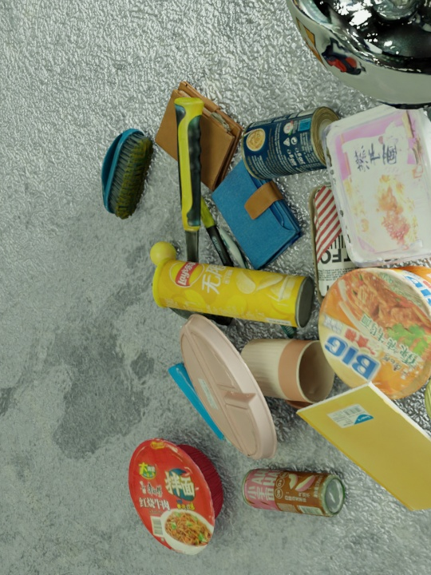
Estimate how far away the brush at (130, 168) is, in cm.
113.7
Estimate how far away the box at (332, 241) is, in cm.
91.9
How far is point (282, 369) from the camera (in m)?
0.955
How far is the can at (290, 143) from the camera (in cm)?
91.2
